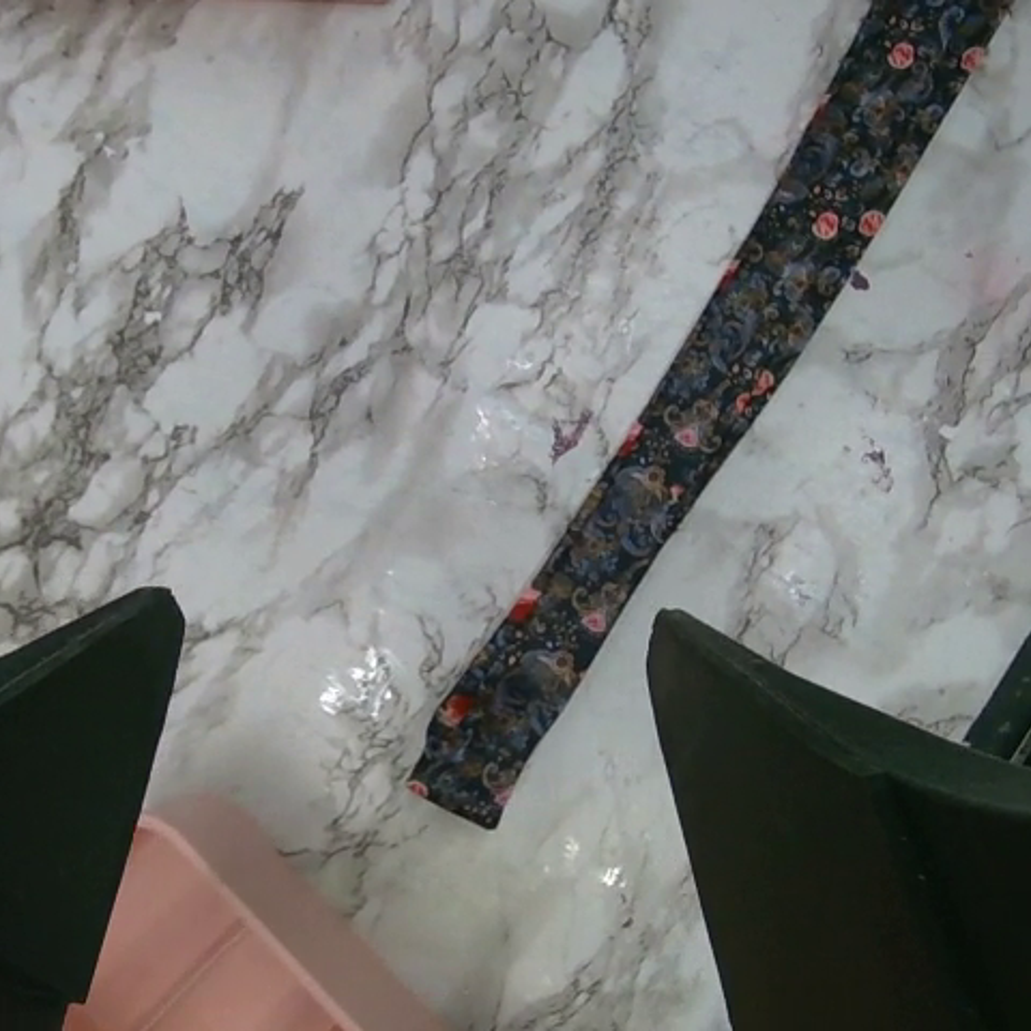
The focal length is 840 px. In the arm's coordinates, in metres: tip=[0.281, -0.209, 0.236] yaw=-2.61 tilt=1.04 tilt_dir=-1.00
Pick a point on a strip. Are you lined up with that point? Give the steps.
Strip: at (913, 52)
Going straight down, the gripper lands at: (446, 650)
Gap right in the picture ≈ 0.213 m
Gap up in the picture ≈ 0.265 m
Picture right, in the arm's axes = (cos(yaw), sin(yaw)) = (cos(-2.61), sin(-2.61)) = (-0.862, -0.507)
Picture up, in the arm's axes = (-sin(yaw), cos(yaw)) = (0.507, -0.862)
Move = gap right × picture right + gap up × picture up = 0.213 × (-0.862, -0.507) + 0.265 × (0.507, -0.862) = (-0.049, -0.336) m
New position = tip + move = (0.281, -0.209) + (-0.049, -0.336) = (0.232, -0.545) m
Length of the move = √((-0.049)² + (-0.336)²) = 0.340 m
Lined up (within 0.02 m)? 0.340 ≥ 0.02, so no
